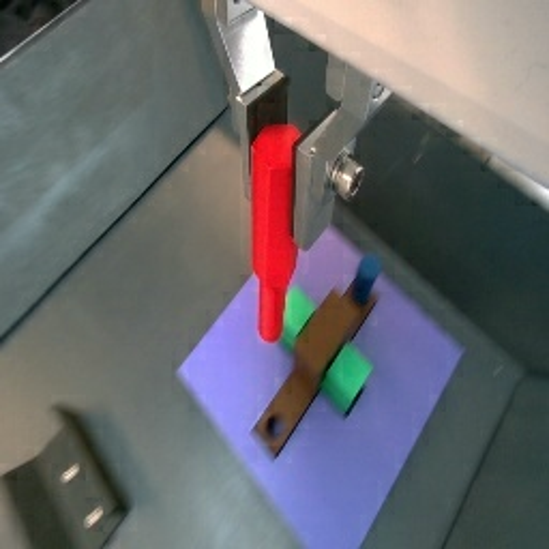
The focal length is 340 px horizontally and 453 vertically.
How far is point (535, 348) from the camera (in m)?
0.39
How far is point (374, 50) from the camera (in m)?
0.07
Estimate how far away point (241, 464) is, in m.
0.40
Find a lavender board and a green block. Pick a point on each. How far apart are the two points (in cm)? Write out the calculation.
Lavender board: pixel (331, 481), depth ≈ 33.6 cm
Green block: pixel (344, 382), depth ≈ 31.5 cm
Gap in the image plane ≈ 8.1 cm
Depth gap = 33.6 - 31.5 = 2.1 cm
Straight-line distance = √(gap in the image plane² + depth gap²) = √(8.1² + 2.1²) = 8.4 cm
